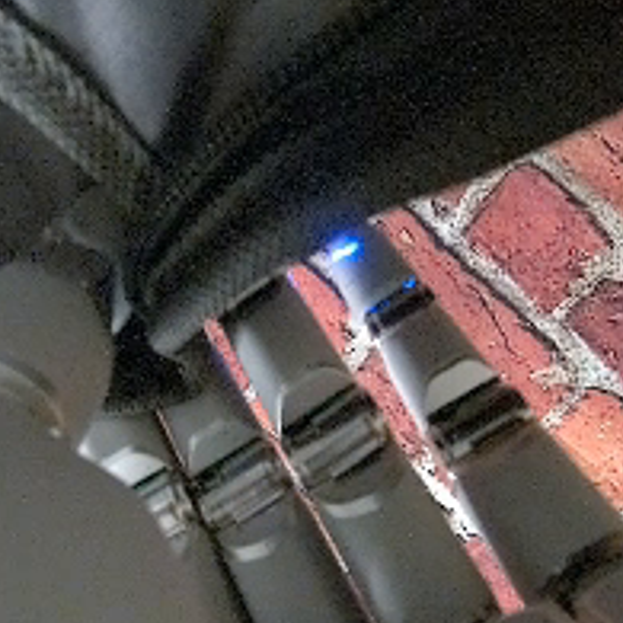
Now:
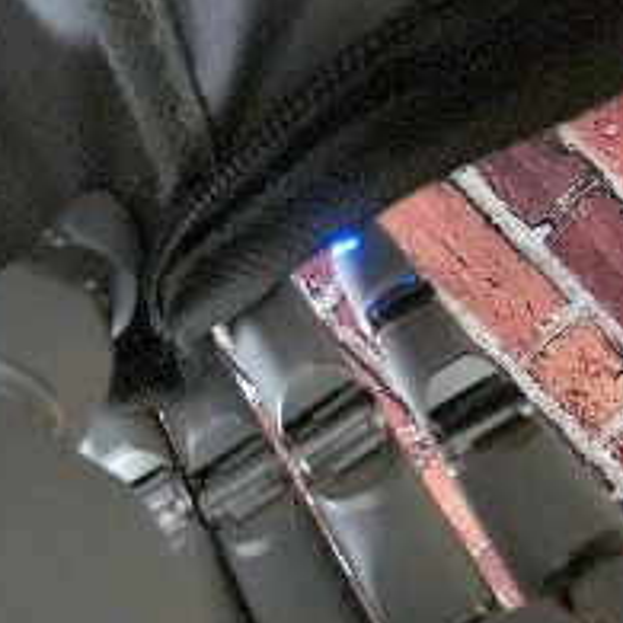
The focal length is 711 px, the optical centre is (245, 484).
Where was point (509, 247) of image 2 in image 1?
out of view
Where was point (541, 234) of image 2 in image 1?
out of view
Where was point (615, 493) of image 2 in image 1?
out of view
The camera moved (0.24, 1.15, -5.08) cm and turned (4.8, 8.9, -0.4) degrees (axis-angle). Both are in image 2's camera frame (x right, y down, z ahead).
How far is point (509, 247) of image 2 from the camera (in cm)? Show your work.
In image 1: out of view, so can't triangulate
Depth ≈ 55.7 cm
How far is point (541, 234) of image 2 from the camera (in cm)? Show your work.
In image 1: out of view, so can't triangulate
Depth ≈ 55.4 cm
